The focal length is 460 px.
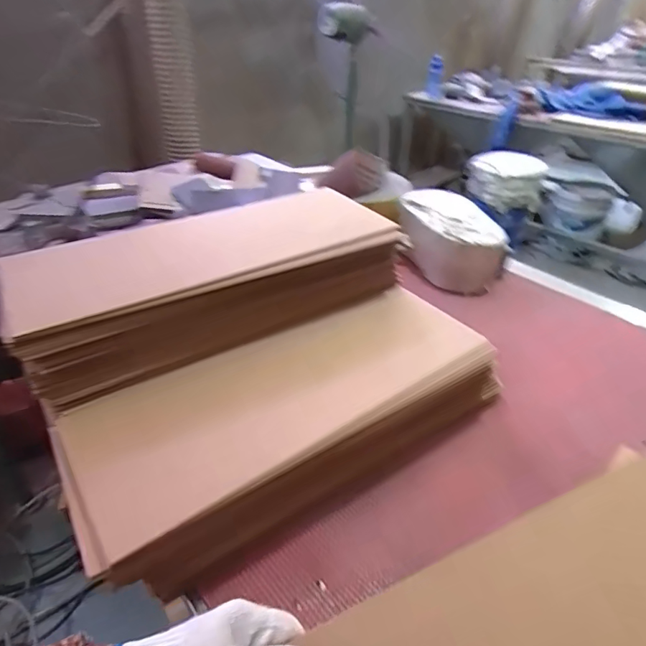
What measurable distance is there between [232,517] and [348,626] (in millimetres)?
156

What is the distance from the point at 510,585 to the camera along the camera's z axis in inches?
15.60

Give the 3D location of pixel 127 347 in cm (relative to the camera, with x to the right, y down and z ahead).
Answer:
(-23.0, 2.9, 54.5)

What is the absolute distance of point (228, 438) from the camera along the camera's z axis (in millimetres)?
551

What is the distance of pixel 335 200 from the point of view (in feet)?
2.58

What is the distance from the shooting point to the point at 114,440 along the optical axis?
536 mm

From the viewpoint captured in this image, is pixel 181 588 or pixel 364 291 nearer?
pixel 181 588

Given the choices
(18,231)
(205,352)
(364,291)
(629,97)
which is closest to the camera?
(205,352)

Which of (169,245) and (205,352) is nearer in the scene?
(205,352)

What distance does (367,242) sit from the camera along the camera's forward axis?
67.8 cm

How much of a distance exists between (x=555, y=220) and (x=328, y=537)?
7.369 feet

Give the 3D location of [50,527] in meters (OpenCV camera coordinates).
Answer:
(-0.690, 0.518, 1.176)

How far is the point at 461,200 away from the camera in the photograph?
1.10 meters

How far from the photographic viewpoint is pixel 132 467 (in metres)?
0.53

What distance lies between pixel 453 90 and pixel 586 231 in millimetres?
1035

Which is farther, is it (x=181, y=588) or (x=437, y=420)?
(x=437, y=420)

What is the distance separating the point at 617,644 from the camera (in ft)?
1.26

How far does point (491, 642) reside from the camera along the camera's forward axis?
14.66 inches

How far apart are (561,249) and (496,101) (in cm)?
86.6

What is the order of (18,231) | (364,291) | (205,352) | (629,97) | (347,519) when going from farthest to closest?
(629,97) > (18,231) > (364,291) > (205,352) > (347,519)

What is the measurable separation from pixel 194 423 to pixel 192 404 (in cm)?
2.3

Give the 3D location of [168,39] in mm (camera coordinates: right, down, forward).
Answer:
(-577, -1060, 1732)

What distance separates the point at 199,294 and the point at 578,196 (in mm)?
2241
